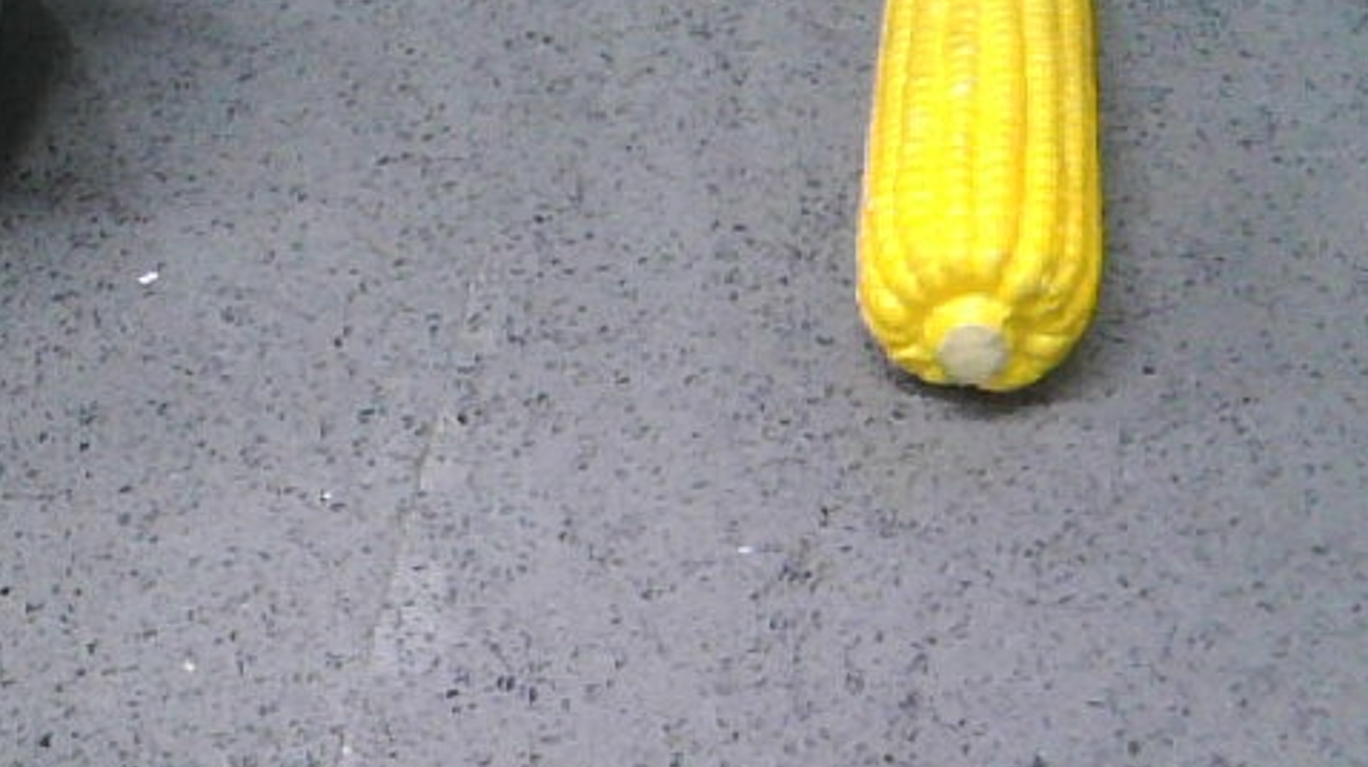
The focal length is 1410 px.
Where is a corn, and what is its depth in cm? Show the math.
Pixel: (983, 167)
Opposite edges: (868, 141), (1094, 141)
Apparent size = 1094 - 868 = 226 px
Physical size: about 4.6 cm
Depth = focal length * physical size / apparent size = 1410 * 4.6 / 226 = 28.7 cm
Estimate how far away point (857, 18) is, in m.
0.38
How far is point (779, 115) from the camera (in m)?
0.36
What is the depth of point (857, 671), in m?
0.28
